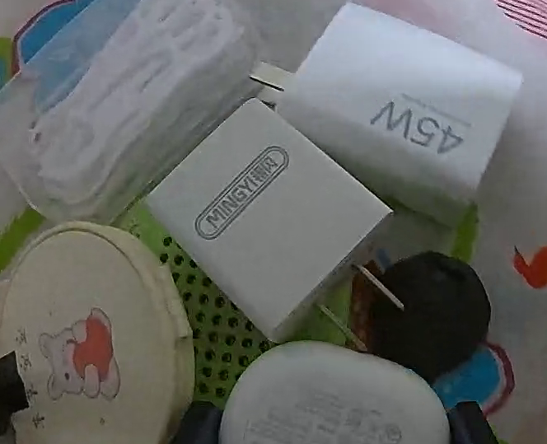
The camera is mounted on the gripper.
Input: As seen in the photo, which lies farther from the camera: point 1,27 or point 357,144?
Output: point 1,27
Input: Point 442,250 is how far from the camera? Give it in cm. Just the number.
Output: 13.7
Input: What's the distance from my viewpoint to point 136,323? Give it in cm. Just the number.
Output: 12.4
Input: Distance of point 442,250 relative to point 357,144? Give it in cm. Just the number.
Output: 4.0
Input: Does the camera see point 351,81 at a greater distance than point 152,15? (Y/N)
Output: N
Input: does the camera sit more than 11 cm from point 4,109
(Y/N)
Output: Y
